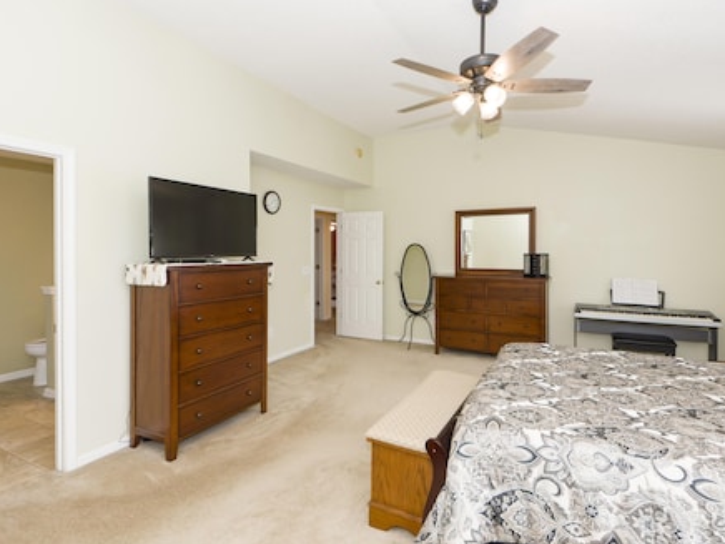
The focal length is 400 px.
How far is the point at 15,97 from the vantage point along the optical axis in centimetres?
240

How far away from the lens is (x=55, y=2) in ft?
8.31

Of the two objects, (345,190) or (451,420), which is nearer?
(451,420)

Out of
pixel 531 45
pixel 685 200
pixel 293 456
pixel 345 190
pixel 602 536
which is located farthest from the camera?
pixel 345 190

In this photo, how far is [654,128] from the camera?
3.80m

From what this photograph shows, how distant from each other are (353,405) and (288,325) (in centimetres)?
200

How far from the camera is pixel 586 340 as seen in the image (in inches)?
185

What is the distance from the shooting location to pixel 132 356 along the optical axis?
2976 millimetres

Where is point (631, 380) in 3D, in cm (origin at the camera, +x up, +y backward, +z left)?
(-57, -203, -144)

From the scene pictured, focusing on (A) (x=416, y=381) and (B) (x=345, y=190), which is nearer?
(A) (x=416, y=381)

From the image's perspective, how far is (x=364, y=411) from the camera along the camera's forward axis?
138 inches

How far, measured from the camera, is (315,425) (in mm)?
3268

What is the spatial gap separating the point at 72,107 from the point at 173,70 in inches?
33.5

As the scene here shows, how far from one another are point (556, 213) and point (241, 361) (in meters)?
4.06

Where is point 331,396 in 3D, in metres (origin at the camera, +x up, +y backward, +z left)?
(-1.17, -3.89, 0.26)

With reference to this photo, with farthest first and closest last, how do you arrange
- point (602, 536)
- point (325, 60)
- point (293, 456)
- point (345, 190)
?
point (345, 190) > point (325, 60) > point (293, 456) > point (602, 536)

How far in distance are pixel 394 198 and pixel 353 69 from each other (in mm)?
2550

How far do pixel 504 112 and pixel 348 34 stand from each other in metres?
2.17

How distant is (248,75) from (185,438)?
10.3ft

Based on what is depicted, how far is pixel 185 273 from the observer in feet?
9.16

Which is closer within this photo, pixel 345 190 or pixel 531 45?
pixel 531 45

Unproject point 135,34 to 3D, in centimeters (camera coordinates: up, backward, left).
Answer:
(168, -294, 157)

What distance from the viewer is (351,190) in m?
6.43
